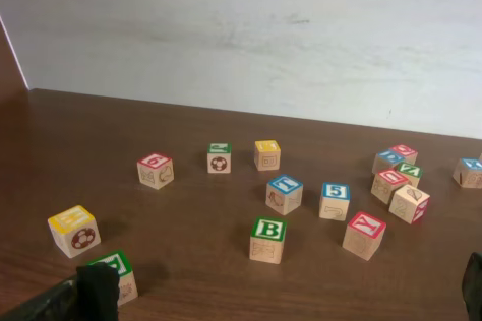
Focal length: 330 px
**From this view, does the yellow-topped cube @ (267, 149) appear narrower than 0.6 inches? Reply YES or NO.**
NO.

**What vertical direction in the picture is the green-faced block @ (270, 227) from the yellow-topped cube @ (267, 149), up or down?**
down

